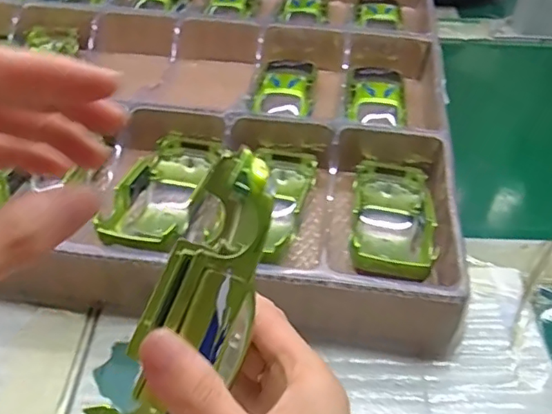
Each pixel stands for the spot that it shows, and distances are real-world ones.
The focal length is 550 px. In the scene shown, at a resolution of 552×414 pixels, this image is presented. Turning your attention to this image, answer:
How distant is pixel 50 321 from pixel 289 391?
0.685 feet

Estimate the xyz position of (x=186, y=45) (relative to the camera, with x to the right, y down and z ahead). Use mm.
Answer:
(-88, -160, 547)

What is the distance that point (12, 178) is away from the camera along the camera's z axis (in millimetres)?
395

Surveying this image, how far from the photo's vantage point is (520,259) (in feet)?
1.28

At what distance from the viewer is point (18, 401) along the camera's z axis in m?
0.31

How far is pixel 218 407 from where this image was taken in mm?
169

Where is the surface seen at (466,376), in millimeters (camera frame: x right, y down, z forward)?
(111, 99, 322)

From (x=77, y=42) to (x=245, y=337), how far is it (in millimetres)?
443

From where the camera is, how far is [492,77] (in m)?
0.67

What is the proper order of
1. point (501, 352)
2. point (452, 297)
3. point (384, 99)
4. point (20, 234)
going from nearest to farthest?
point (20, 234)
point (452, 297)
point (501, 352)
point (384, 99)

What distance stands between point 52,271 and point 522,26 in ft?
1.84

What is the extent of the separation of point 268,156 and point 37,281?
0.622ft

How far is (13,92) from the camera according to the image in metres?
0.15

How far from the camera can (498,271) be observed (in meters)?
0.38

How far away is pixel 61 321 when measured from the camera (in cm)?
34.4

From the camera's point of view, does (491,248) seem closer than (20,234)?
No

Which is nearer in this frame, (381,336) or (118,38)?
(381,336)

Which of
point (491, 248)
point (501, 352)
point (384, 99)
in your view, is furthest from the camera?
point (384, 99)

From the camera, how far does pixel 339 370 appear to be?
32.0cm

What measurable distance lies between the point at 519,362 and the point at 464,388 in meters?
0.04

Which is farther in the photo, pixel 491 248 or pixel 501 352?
pixel 491 248

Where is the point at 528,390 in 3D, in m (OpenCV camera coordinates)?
(0.144, 0.105, 0.315)
